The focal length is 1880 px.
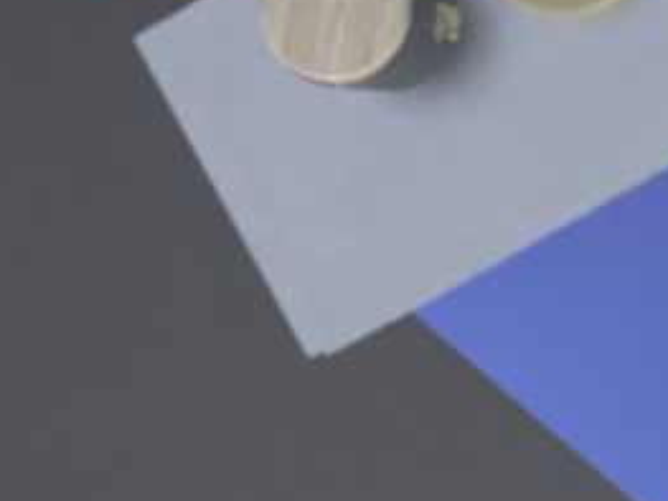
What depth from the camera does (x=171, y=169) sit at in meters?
2.301

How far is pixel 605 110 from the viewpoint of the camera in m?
0.959

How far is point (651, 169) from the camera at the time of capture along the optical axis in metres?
0.956

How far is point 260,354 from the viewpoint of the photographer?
90.20 inches
